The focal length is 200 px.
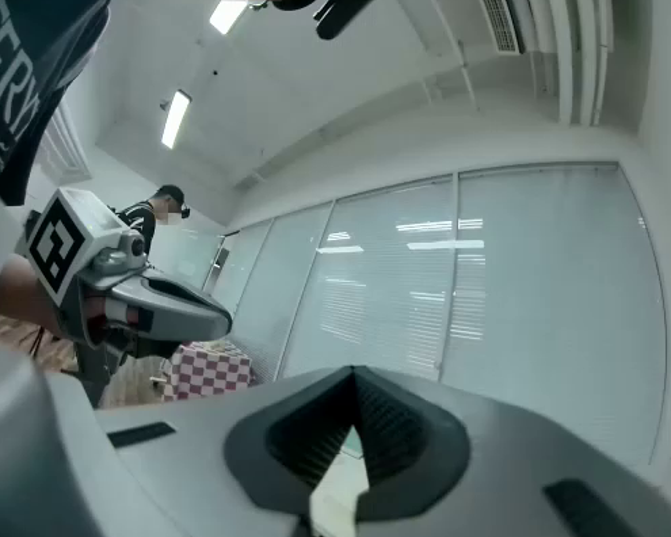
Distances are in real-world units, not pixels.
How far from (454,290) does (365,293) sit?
52.4 centimetres

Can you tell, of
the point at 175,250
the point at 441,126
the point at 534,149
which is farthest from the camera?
the point at 175,250

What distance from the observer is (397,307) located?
1072 millimetres

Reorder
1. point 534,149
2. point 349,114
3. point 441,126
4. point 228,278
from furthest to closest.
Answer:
point 228,278
point 349,114
point 441,126
point 534,149

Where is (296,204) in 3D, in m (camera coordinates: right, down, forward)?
(-0.448, -0.720, 2.232)

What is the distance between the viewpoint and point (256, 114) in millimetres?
2130

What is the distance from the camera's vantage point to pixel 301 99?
1853 mm

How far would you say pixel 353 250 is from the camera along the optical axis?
1452mm

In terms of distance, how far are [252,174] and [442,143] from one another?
3067 millimetres

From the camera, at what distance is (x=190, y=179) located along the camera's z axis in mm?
3161

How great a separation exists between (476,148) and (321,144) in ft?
6.581

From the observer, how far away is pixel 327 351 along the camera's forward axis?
1239 millimetres

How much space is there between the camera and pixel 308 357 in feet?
4.312

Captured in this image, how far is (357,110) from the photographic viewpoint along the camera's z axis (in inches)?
76.08

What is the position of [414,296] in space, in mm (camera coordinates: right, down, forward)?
(418, 151, 1037)

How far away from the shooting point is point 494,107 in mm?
1086

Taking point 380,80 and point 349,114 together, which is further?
point 349,114

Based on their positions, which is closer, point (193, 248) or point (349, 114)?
point (349, 114)

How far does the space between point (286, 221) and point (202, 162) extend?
8.300ft

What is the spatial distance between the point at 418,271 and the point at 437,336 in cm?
36.8

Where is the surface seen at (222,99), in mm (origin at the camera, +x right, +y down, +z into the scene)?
(-1450, -2070, 1961)

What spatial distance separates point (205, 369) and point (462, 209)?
1.975 metres
